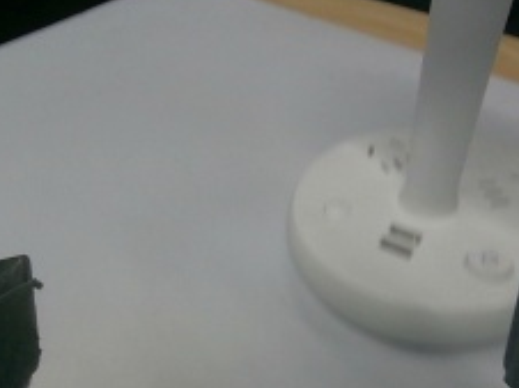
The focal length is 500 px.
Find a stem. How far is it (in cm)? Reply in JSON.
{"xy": [455, 88], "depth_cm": 16.9}
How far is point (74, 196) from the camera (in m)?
0.296
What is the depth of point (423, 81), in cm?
17.4
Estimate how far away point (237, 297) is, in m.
0.228
